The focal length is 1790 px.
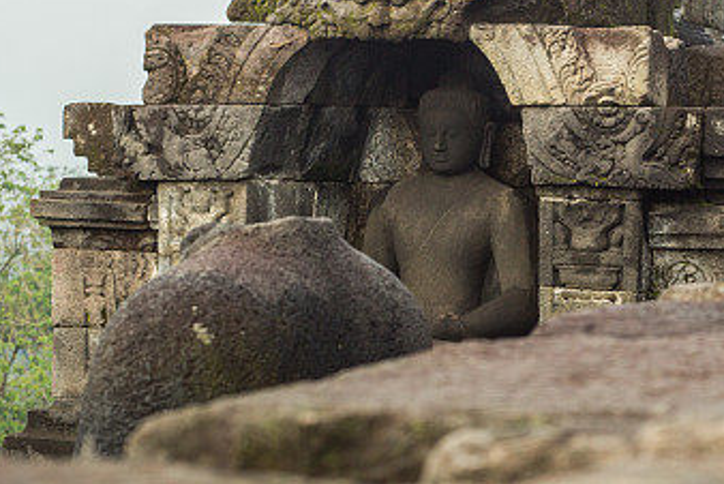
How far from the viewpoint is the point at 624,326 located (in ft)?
9.65

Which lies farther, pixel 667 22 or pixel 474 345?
pixel 667 22

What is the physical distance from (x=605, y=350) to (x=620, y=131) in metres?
4.85

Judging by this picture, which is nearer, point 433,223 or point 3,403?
point 433,223

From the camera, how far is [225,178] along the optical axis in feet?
26.1

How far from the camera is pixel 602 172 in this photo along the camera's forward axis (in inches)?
289

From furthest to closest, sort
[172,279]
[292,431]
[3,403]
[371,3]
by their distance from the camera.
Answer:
[3,403]
[371,3]
[172,279]
[292,431]

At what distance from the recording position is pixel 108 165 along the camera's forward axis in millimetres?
8832

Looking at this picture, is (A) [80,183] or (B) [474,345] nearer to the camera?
(B) [474,345]

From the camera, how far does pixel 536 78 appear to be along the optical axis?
291 inches

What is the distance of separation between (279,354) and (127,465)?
2434mm

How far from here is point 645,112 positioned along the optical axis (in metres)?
7.25

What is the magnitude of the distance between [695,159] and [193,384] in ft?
12.1

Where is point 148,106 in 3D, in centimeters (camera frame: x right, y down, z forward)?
(-95, -61, 811)

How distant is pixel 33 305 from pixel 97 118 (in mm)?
13730

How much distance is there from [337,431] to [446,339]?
5659 millimetres

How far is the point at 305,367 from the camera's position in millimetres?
4193

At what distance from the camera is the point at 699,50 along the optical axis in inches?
320

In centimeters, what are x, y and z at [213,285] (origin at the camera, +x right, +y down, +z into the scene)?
(-34, 10, 410)

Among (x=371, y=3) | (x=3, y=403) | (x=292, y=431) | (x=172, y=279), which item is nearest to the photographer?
(x=292, y=431)

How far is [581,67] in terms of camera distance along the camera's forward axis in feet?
24.0

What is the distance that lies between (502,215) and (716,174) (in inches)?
42.6

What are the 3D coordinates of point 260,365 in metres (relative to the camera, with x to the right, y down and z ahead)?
(-0.23, 0.28, 4.05)
